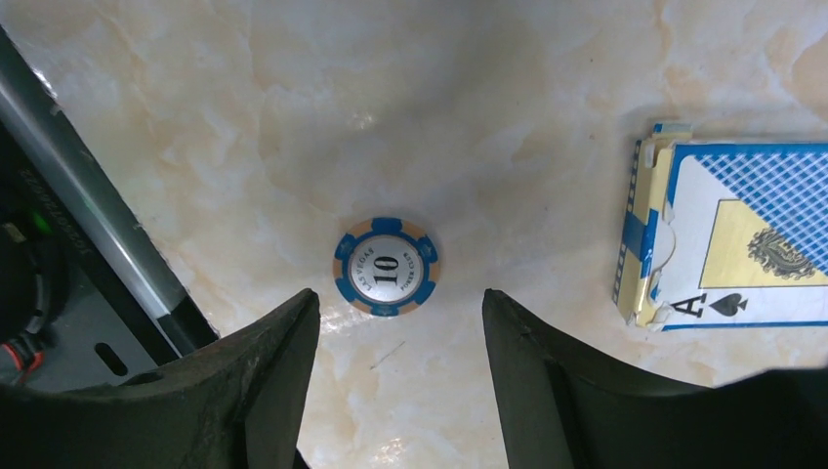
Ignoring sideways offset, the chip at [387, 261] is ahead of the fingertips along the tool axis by 1.5 centimeters.
